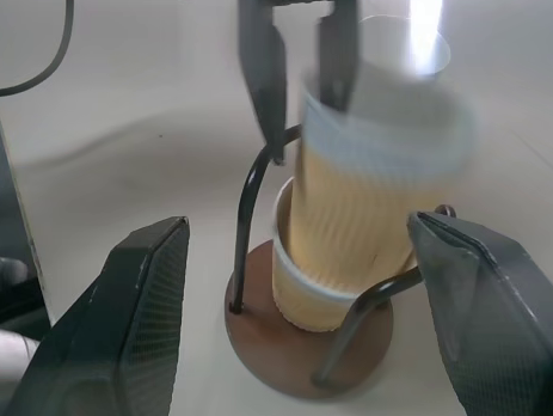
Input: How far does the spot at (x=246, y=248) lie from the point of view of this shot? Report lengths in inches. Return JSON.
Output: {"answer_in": 9.4}
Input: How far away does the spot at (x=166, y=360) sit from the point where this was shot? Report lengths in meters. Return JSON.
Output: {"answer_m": 0.082}
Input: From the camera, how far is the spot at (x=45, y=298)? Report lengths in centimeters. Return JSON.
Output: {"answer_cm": 28.7}
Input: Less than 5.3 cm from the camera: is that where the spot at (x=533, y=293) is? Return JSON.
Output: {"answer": false}
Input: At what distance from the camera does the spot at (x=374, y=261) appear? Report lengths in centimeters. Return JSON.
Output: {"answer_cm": 20.0}
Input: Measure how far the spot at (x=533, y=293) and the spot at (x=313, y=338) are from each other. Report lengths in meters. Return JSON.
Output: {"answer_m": 0.224}
